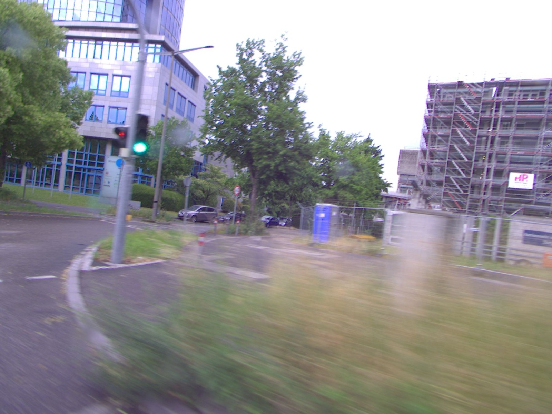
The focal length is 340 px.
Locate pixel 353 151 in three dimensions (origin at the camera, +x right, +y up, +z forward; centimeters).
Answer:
(760, 520, 3350)

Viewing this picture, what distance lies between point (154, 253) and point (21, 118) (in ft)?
35.9

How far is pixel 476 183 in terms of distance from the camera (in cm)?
4703

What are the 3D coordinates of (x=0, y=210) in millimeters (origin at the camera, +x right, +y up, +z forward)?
(-11861, -161, 14941)

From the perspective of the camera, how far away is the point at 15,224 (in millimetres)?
12839

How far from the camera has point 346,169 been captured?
32.1 m

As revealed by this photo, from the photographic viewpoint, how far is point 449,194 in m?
46.8

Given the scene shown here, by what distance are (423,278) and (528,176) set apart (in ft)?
158

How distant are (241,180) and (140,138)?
29929mm

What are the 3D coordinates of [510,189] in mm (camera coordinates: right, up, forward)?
(32348, 2338, 46339)

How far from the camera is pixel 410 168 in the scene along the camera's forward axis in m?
63.8

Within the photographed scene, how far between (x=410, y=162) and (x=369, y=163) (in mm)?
35009

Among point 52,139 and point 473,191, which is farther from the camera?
point 473,191

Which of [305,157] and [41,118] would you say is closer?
[41,118]

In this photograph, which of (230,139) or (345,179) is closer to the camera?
(230,139)

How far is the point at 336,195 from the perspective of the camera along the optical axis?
34.3 metres

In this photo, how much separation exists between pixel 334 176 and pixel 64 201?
2506cm

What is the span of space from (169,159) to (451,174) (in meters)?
40.6

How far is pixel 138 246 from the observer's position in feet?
30.5

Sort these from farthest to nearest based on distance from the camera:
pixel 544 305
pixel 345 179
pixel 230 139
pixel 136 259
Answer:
pixel 345 179
pixel 230 139
pixel 136 259
pixel 544 305

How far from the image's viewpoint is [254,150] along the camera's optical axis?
2024 cm

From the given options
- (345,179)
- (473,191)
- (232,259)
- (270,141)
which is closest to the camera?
(232,259)

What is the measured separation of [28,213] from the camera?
52.4ft
